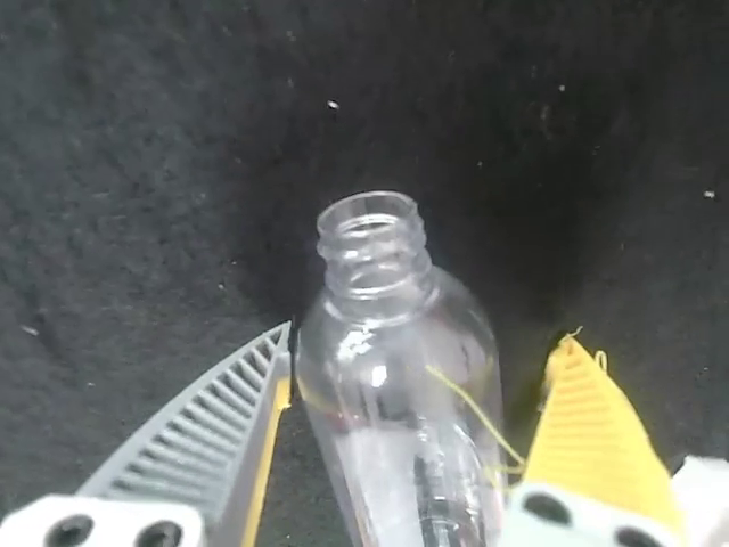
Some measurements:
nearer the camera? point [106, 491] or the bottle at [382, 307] point [106, 491]
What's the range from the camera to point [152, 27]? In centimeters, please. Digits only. 9
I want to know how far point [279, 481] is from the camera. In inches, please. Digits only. 6
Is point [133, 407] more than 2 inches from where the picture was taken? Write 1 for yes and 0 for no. 1
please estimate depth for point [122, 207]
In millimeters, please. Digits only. 105
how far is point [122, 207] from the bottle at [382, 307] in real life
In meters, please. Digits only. 0.06
